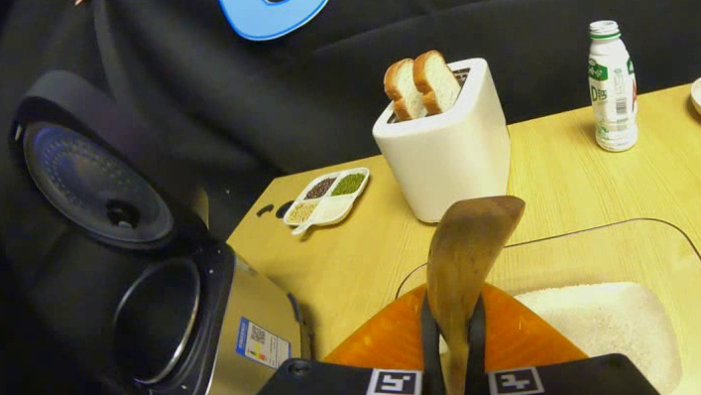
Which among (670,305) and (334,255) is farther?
(334,255)

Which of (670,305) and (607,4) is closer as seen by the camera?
(670,305)

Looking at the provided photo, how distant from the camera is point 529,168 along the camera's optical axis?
415 millimetres

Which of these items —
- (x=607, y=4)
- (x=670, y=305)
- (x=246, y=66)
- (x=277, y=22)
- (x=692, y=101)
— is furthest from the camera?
(x=246, y=66)

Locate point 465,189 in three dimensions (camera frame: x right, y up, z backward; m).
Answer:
(0.135, 0.010, -0.358)

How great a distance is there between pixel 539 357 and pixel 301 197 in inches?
22.49

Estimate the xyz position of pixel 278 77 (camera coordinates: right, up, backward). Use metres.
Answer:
(-0.181, 0.292, -0.672)

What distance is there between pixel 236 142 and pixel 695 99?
0.971 metres

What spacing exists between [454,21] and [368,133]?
337 millimetres

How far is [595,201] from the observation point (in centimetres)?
30.3

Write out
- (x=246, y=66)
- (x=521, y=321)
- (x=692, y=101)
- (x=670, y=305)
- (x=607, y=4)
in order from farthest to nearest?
(x=246, y=66) → (x=607, y=4) → (x=692, y=101) → (x=670, y=305) → (x=521, y=321)

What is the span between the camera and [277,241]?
0.572 meters

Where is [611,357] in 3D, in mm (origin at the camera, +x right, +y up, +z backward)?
(65, -58, -57)

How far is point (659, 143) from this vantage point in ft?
0.941

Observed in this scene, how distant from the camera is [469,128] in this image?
0.305 m

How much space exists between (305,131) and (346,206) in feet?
0.994

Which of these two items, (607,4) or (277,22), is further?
(277,22)

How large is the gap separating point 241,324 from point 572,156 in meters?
0.481

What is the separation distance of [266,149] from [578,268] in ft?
2.306

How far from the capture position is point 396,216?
472 mm

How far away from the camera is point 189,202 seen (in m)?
0.278

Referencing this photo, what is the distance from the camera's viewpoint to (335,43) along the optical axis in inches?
23.25

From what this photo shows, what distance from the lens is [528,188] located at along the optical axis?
0.386m
